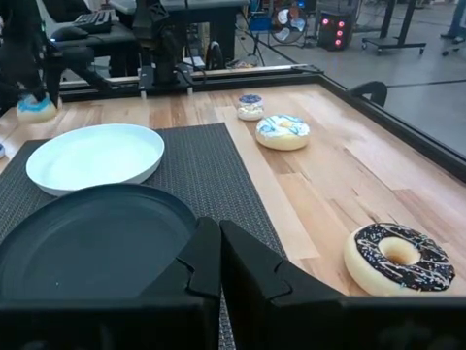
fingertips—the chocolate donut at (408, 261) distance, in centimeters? Approx. 23.9 centimeters
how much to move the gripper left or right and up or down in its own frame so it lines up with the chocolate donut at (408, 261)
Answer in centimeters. Right: 17.4 centimeters and down: 10.3 centimeters
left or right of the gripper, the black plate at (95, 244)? Left
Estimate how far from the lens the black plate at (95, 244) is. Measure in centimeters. Approx. 32.2 centimeters
